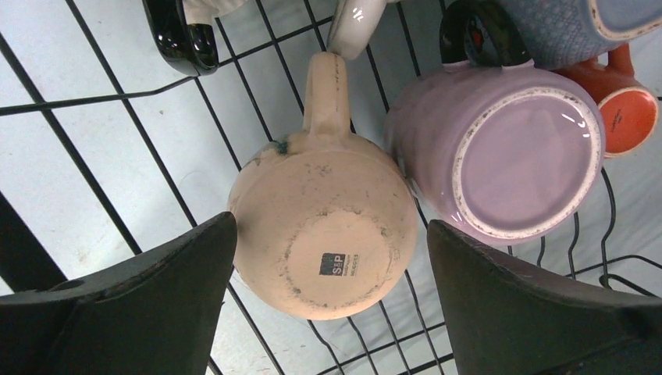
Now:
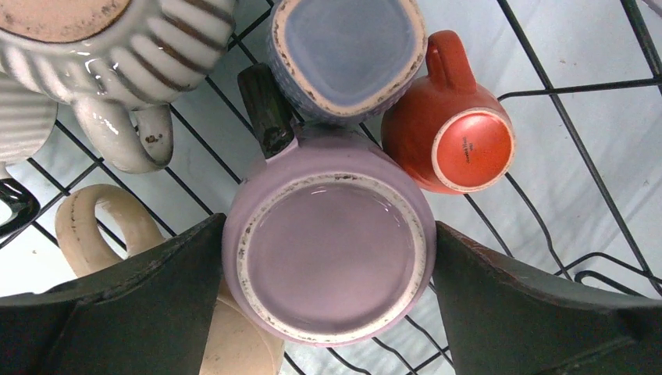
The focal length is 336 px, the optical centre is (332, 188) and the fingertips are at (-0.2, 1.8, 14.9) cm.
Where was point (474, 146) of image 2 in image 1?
[622, 119]
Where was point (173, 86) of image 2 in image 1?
out of view
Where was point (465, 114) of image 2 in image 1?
[631, 89]
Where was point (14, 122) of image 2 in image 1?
out of view
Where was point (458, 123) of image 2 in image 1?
[623, 95]
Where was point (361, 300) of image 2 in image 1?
[528, 207]
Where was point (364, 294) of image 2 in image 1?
[531, 203]
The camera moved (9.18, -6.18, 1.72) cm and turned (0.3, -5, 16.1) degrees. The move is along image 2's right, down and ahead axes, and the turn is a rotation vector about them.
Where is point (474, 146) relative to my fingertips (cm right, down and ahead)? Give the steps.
In image 1: (622, 119)
Lens distortion: small
Corrected for the turn = (622, 119) rotated by (-0.3, 5, -16.1) degrees = (643, 27)
Parallax in x = 643 − 474 = 169 px
Pixels from centre = 643 − 332 = 311 px
Depth = (focal length × move right − pixels from centre × move ahead) ÷ parallax = (336 × 9.18 − 311 × 1.72) ÷ 169 = (3084.48 − 534.92) ÷ 169 = 2549.56 ÷ 169 = 15.1 cm
Right of the camera = (x − centre x) × depth ÷ focal length = (474 − 332) × 15.1 ÷ 336 = 6.4 cm
Down from the camera = (y − centre y) × depth ÷ focal length = (146 − 188) × 15.1 ÷ 336 = -1.9 cm
From the fingertips = (right, down, depth) − fingertips = (6.4, -1.9, 15.1) − (-0.2, 1.8, 14.9) = (6.6, -3.7, 0.2) cm
Between the fingers? no
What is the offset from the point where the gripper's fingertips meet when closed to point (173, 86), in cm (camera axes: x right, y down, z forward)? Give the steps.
In image 1: out of view, so can't triangulate
Depth by eye ≈ 13.0 cm
Right of the camera = (x − centre x) × depth ÷ focal length = (173 − 332) × 13.0 ÷ 336 = -6.2 cm
Down from the camera = (y − centre y) × depth ÷ focal length = (86 − 188) × 13.0 ÷ 336 = -3.9 cm
From the fingertips = (right, down, depth) − fingertips = (-6.2, -3.9, 13.0) − (-0.2, 1.8, 14.9) = (-6.0, -5.7, -1.9) cm
Between the fingers? no
